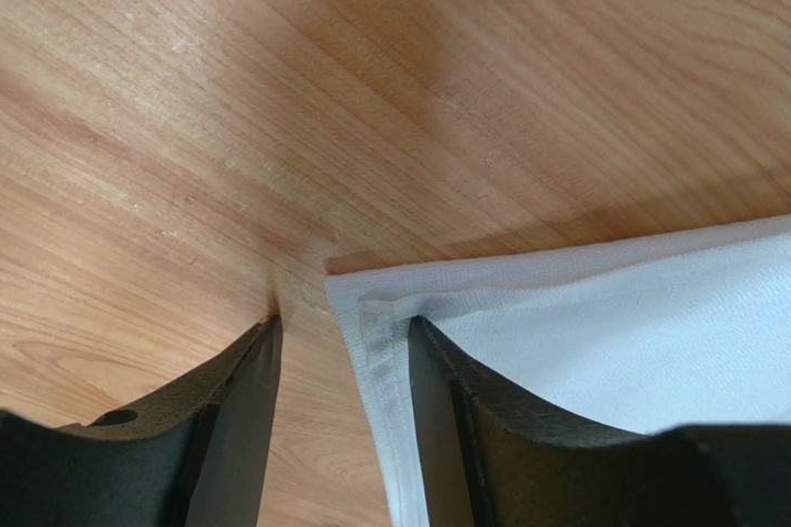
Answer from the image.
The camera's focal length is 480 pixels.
1. Am I, at my fingertips, closer than 19 cm to the white cloth at x=644, y=328? Answer yes or no.
Yes
